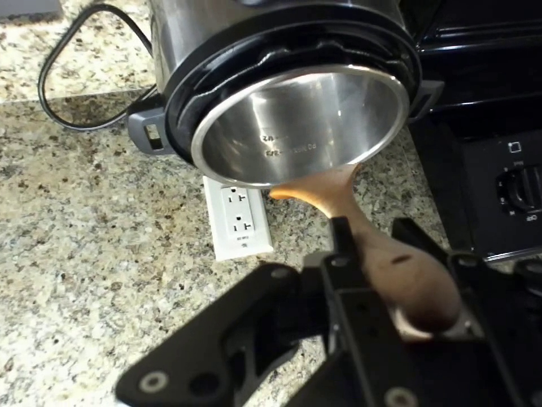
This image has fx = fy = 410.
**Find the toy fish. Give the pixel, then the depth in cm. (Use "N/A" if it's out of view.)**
N/A

**Locate the wooden spoon and estimate the distance from the camera (cm). (Use "N/A" if it's out of view.)**
x=386, y=249, 13.4 cm

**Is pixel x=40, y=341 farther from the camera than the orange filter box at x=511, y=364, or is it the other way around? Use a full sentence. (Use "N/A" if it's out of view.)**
N/A

